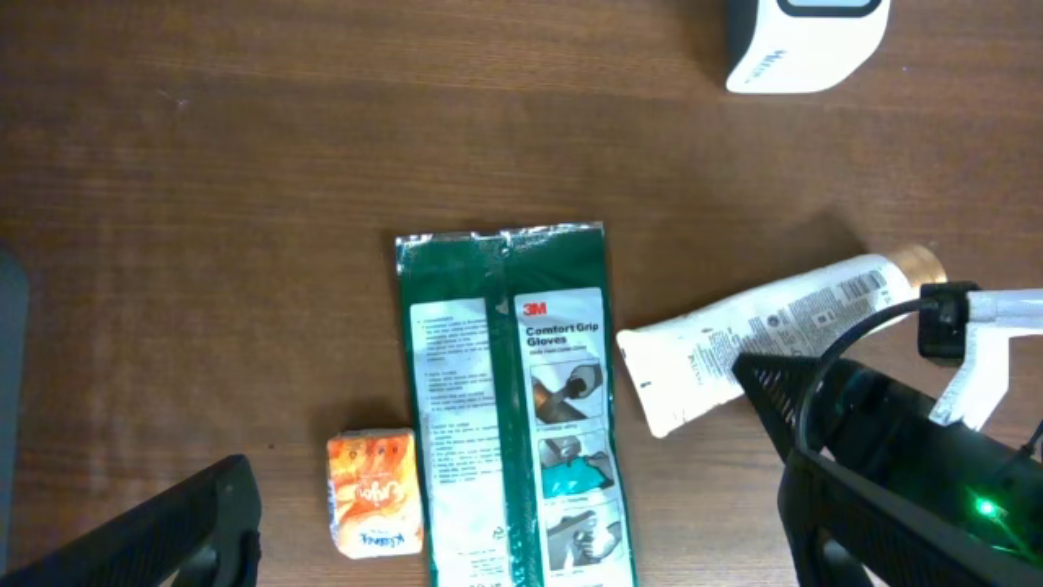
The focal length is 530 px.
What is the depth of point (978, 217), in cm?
41.0
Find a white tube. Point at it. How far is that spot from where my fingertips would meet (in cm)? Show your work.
Where the fingertips would meet: at (518, 482), depth ≈ 9.5 cm
White tube: at (784, 318), depth ≈ 35.8 cm
Ahead = object depth − fingertip depth = 35.8 − 9.5 = 26.3 cm
Right of the fingertips ≈ 17.8 cm
Down from the fingertips ≈ -1.7 cm
Straight-line distance = √(ahead² + right² + down²) = √(26.3² + 17.8² + (-1.7)²) = 31.8 cm
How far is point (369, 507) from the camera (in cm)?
32.3
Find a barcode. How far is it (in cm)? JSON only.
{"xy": [859, 286], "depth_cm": 35.9}
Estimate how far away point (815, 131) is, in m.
0.399
